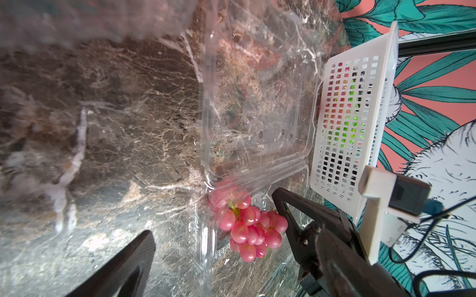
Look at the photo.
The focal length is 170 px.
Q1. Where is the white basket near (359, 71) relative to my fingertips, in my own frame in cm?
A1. right by 22.2, up by 6.2 and forward by 25.3

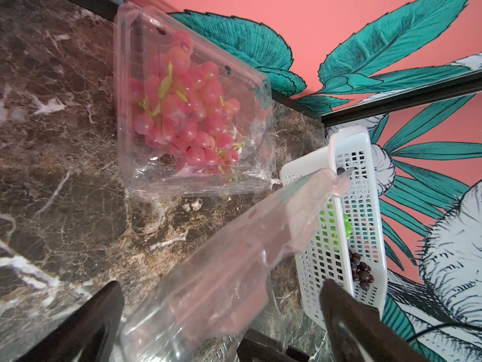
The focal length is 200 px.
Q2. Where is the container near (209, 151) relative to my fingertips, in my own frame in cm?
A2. left by 1.0, up by 1.6 and forward by 13.1

